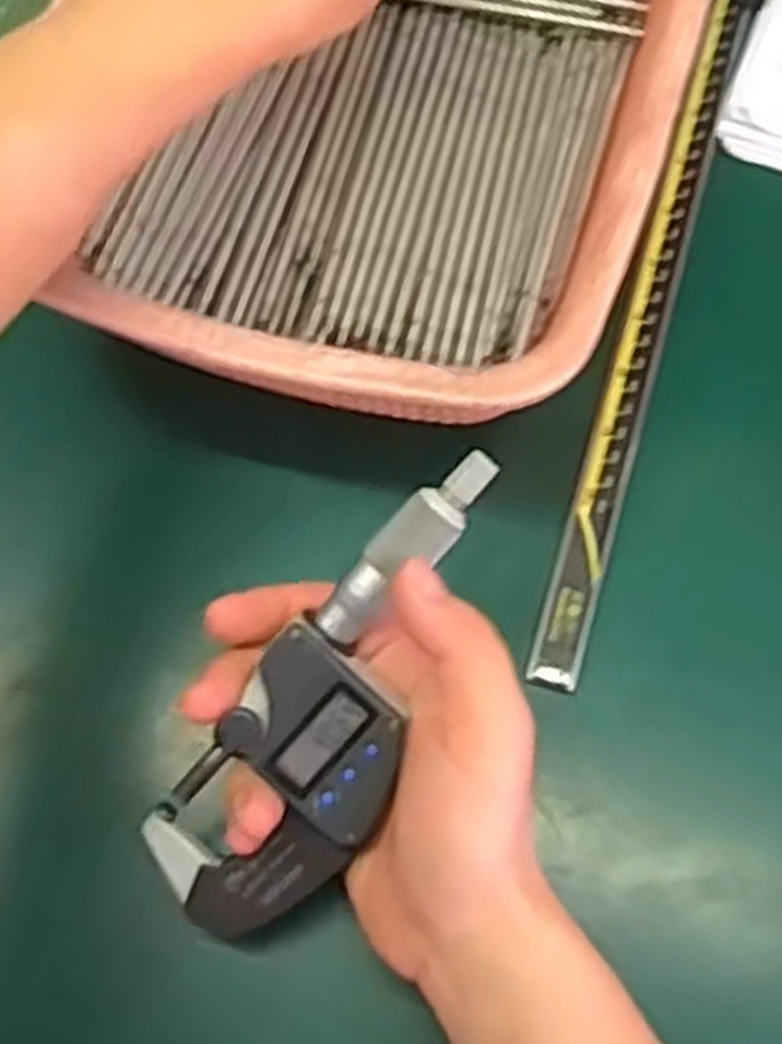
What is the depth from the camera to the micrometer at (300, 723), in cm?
32.8
